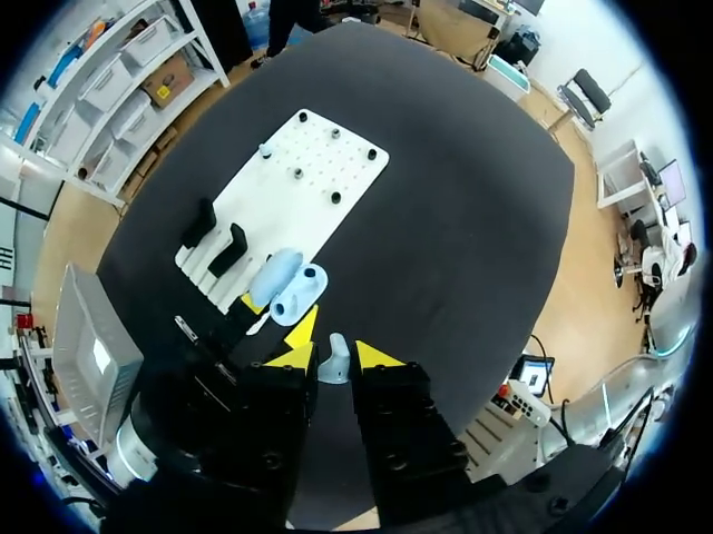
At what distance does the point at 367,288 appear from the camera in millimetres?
273

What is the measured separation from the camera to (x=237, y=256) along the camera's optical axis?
259mm

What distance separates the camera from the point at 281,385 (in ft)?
0.229

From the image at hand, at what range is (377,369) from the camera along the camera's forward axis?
8.3 centimetres

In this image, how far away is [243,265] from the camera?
27.0cm

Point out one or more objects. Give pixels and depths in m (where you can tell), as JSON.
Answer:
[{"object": "white board", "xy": [318, 179], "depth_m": 0.286}, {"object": "pale earbud", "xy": [335, 361]}]

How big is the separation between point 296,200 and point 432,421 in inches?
10.63

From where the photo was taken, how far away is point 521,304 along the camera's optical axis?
27.0 cm

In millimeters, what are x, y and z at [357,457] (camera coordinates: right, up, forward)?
(20, -274, 239)

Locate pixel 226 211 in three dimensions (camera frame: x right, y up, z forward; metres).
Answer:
(-0.152, 0.063, 0.280)

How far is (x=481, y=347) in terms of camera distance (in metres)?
0.262

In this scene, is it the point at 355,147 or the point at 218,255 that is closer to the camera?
the point at 218,255

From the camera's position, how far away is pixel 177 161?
30.2 centimetres

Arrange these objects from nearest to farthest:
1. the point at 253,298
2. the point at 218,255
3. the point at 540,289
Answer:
the point at 253,298
the point at 218,255
the point at 540,289

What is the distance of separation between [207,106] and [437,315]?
176.7cm

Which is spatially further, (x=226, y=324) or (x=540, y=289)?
(x=540, y=289)

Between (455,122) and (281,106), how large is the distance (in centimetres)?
28.5

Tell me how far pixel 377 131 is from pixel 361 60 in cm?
19.9
